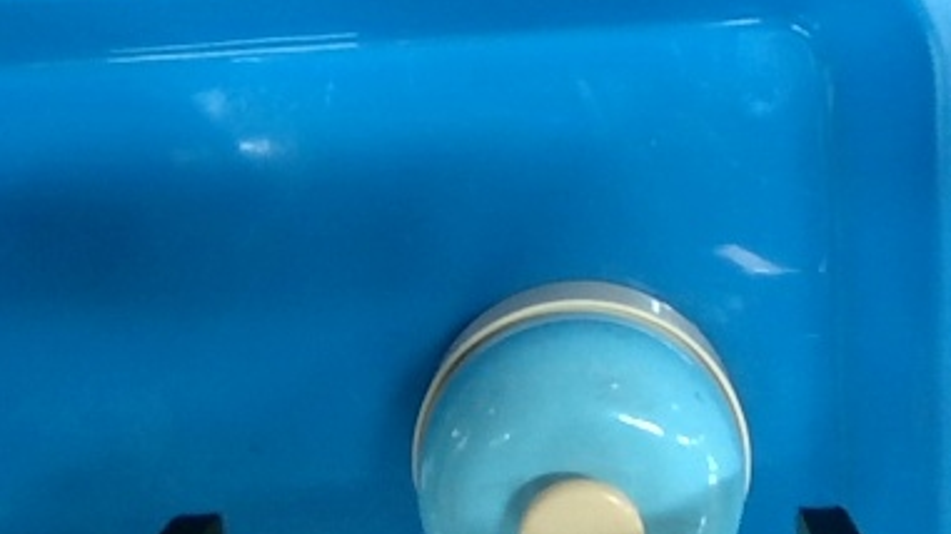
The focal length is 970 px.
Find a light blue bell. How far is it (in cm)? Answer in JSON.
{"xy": [582, 500], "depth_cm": 15.5}
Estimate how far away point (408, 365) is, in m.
0.192
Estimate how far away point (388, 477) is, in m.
0.195
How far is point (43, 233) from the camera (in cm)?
18.9
